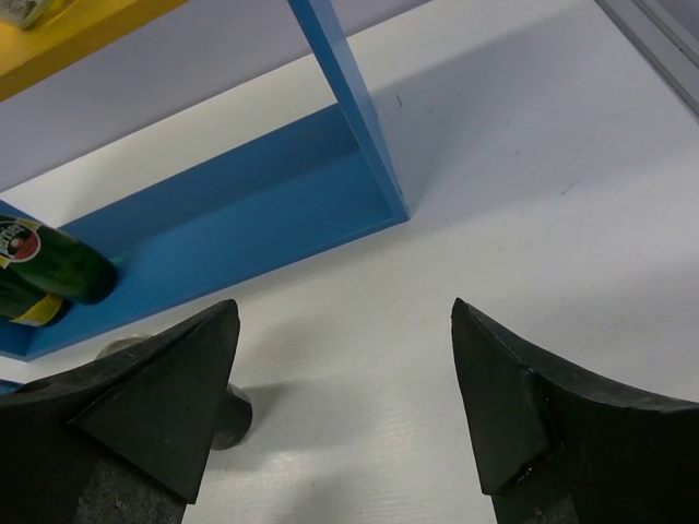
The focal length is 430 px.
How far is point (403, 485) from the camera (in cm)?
32.7
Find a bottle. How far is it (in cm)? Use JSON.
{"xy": [45, 255], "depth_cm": 44.8}
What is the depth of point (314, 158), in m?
0.504
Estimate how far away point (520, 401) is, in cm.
8.4
